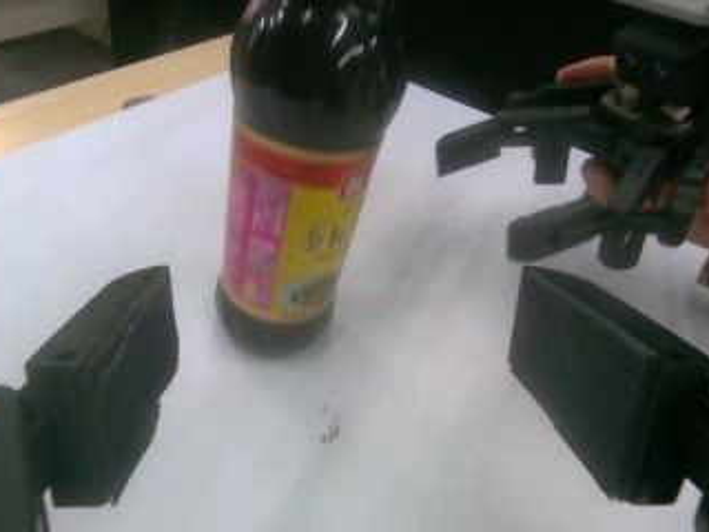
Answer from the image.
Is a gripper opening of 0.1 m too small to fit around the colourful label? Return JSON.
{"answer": false}
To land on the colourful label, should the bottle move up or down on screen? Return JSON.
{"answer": "down"}
